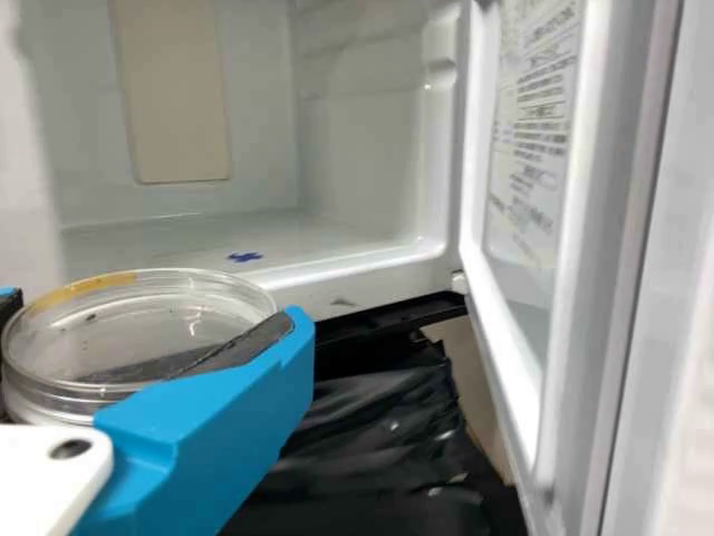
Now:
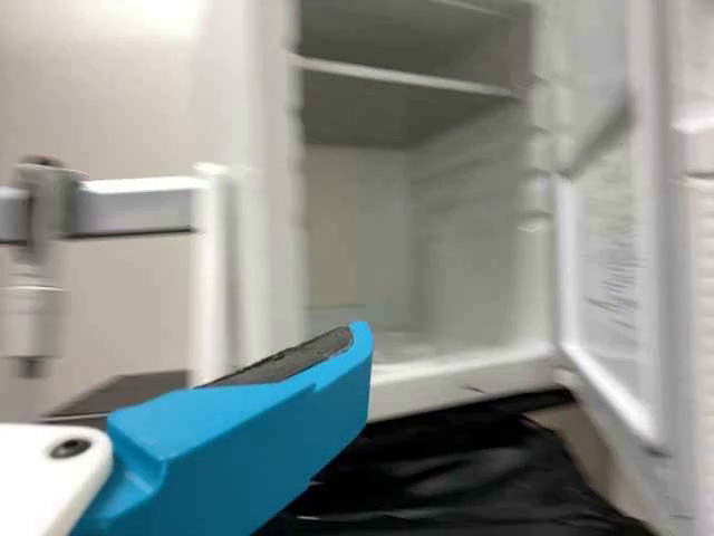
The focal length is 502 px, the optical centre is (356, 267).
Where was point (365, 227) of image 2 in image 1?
[230, 72]
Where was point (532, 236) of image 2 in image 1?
[435, 94]
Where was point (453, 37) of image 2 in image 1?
out of view
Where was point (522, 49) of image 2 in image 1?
out of view
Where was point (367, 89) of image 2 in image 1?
out of view
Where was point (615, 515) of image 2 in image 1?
[487, 480]
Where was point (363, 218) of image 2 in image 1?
[226, 59]
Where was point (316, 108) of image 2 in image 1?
out of view
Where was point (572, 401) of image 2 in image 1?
[464, 310]
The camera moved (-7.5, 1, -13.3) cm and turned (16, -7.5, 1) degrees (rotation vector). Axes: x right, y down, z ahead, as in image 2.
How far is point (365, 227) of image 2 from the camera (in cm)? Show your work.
In image 1: (230, 72)
Lens distortion: small
Corrected for the turn = (230, 72) rotated by (-16, 7.5, -1) degrees = (302, 225)
Disparity in x = 302 − 365 = -63 px
Pixels from centre = 302 − 356 = -54 px
Depth = (focal length × move right − pixels from centre × move ahead) ÷ disparity = (502 × (-7.5) − (-54) × (-13.3)) ÷ (-63) = (-3765 − 718.2) ÷ (-63) = -4483.2 ÷ (-63) = 71.2 cm
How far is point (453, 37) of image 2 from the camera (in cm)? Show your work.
In image 1: out of view, so can't triangulate
Estimated depth ≈ 56.2 cm
